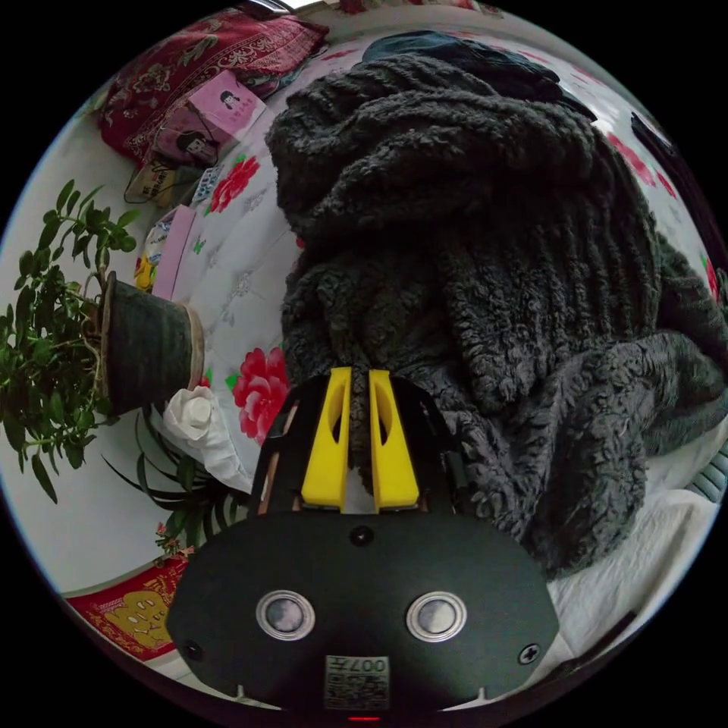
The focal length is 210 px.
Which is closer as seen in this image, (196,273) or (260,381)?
(260,381)

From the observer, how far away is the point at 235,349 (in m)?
0.23

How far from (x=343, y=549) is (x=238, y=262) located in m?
0.31

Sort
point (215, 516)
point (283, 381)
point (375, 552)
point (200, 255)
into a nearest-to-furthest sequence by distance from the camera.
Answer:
point (375, 552) → point (283, 381) → point (200, 255) → point (215, 516)

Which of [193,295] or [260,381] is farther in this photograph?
[193,295]

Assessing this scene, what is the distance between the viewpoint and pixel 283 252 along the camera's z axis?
0.20 metres

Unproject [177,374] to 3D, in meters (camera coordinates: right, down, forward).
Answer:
(-0.257, 0.006, 0.220)

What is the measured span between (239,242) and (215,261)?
5.8 cm

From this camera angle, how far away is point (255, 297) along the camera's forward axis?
21.6 cm

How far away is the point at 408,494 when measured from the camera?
2.41 inches

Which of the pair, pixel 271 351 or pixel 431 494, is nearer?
pixel 431 494

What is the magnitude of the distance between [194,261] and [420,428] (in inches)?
17.10

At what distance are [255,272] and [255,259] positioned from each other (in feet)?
0.06

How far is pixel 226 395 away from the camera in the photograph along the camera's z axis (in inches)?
9.53

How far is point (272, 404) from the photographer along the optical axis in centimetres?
21.3

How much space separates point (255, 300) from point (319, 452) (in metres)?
0.21

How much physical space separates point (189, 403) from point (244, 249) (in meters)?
0.22

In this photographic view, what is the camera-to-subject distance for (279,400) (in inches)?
8.27

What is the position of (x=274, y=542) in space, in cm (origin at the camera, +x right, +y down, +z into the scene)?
(-2.4, 4.5, 4.2)

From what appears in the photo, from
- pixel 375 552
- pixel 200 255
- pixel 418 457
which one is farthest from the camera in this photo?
pixel 200 255

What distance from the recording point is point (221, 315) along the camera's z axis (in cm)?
24.1

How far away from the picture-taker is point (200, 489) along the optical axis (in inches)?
19.51

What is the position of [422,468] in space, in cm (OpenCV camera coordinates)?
(2.0, 3.4, 6.9)
